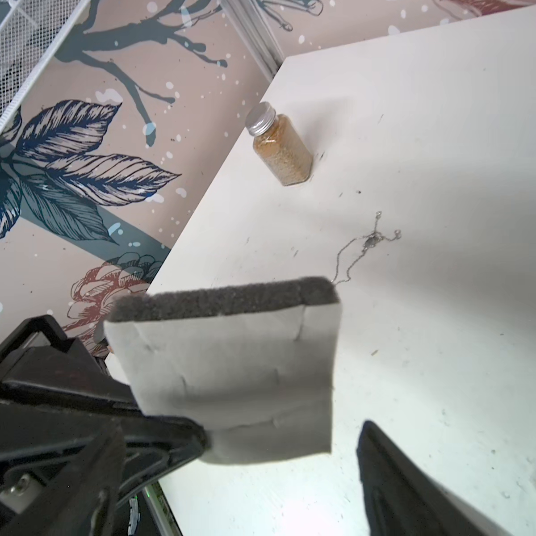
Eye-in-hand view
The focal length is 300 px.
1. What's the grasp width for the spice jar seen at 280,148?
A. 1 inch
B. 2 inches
B
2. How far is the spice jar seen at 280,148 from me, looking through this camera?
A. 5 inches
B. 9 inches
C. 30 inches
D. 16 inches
D
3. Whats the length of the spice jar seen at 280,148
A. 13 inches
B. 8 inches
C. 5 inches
C
